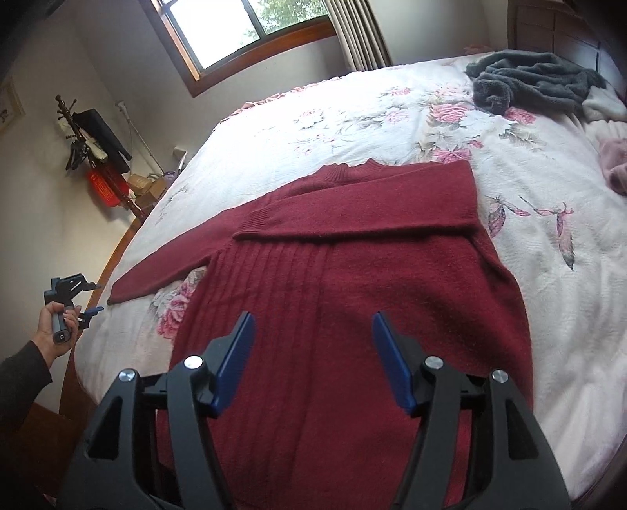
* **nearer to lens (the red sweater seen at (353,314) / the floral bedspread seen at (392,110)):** the red sweater
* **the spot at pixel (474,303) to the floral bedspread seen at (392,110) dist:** 65 centimeters
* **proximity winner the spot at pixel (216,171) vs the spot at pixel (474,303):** the spot at pixel (474,303)
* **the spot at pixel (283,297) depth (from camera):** 31 centimeters
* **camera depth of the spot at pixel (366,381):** 21 centimeters
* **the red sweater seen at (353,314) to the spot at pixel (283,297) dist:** 10 centimeters
